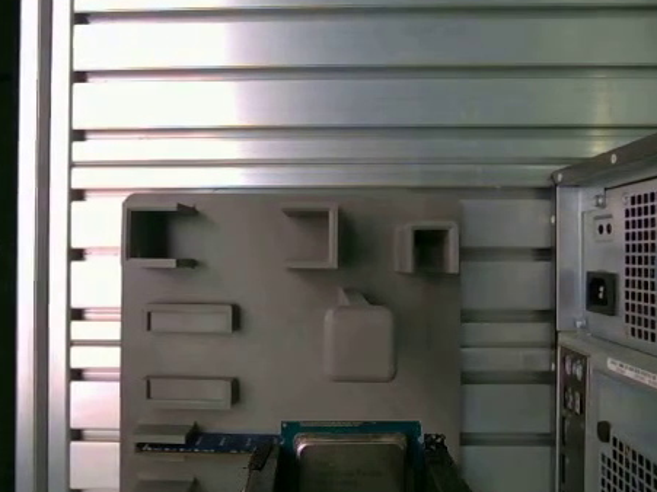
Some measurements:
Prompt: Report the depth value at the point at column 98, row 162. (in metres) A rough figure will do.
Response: 0.38 m

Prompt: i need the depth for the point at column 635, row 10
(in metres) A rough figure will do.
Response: 0.38 m

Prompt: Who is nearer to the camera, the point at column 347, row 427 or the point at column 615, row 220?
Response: The point at column 347, row 427

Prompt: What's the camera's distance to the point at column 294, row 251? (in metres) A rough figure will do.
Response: 0.37 m

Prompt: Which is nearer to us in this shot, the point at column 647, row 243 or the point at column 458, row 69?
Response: The point at column 647, row 243

